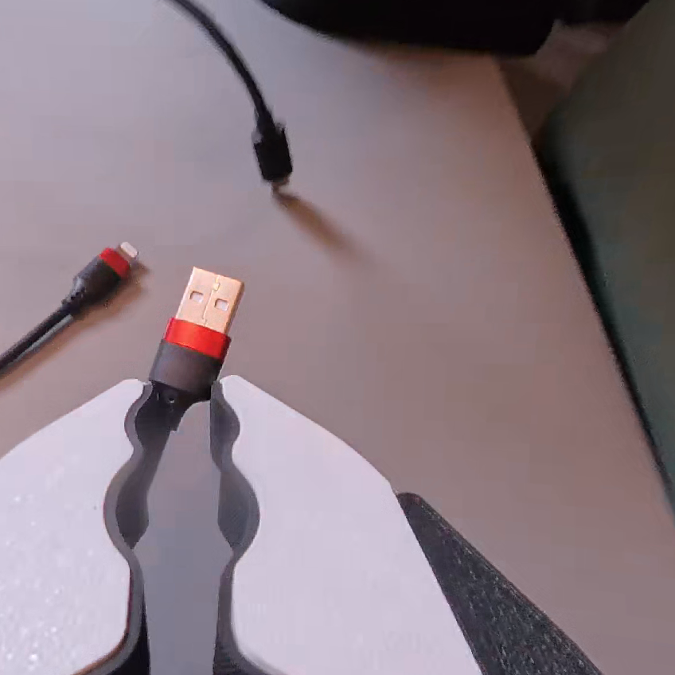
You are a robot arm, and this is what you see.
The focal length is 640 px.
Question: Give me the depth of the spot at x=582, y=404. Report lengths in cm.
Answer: 27 cm.

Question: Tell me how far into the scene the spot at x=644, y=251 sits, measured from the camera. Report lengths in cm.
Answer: 29 cm.

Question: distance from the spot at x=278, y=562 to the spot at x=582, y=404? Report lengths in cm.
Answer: 21 cm.

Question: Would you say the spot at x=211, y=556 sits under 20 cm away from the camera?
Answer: Yes.

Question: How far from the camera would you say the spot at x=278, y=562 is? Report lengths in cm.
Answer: 8 cm.

